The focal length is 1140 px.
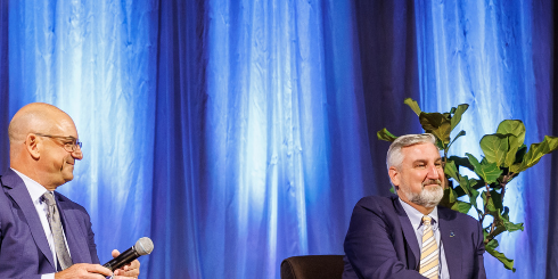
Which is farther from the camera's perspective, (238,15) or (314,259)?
(238,15)

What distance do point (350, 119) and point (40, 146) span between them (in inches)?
92.0

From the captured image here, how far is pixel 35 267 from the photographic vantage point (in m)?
3.13

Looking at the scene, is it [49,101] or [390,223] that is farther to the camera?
[49,101]

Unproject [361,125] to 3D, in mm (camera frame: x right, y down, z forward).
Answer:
(392, -65, 5375)

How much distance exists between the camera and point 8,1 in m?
5.04

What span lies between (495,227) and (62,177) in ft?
7.36

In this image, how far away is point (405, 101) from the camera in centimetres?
481

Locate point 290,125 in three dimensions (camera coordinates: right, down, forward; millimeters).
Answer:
(58, -64, 5320)

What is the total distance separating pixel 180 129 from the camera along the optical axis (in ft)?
17.0

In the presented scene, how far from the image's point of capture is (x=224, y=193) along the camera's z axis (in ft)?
17.0

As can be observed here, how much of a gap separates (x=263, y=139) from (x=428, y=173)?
178 centimetres

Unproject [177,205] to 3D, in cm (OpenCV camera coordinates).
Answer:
(-45, 29, 511)

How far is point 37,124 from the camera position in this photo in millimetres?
3271

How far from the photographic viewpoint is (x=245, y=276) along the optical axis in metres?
5.11

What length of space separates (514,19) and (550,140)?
3.64 ft

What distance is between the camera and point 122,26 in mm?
5200

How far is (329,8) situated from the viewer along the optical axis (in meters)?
5.46

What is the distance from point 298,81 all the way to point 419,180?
185 centimetres

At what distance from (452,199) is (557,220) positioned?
0.92 meters
